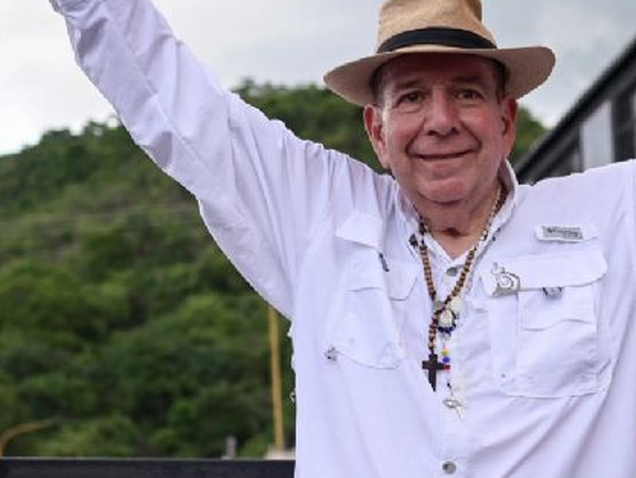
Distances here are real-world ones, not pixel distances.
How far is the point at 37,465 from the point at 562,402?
0.92 meters

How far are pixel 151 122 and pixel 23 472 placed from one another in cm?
66

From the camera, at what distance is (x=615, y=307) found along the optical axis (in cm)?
270

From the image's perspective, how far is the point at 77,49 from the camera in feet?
9.35

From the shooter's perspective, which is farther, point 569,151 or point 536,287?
point 569,151

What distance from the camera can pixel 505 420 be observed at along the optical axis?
8.52ft

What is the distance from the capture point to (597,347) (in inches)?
104

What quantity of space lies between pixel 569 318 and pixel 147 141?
831 mm

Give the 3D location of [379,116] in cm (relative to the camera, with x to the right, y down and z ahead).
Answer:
(12, -24, 297)

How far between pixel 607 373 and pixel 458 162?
0.46m

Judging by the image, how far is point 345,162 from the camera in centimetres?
295

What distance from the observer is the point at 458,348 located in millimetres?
2669

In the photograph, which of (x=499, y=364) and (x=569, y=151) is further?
(x=569, y=151)

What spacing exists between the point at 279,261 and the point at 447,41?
1.69 feet

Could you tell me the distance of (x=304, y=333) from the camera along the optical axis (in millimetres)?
2735

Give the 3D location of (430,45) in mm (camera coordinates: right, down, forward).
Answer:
(205, -351, 2761)

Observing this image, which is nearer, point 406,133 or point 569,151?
point 406,133

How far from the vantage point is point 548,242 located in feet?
9.13

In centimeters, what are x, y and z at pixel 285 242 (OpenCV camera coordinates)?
(-6, 1, 286)

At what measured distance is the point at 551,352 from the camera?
2632 millimetres

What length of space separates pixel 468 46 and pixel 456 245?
0.37 m
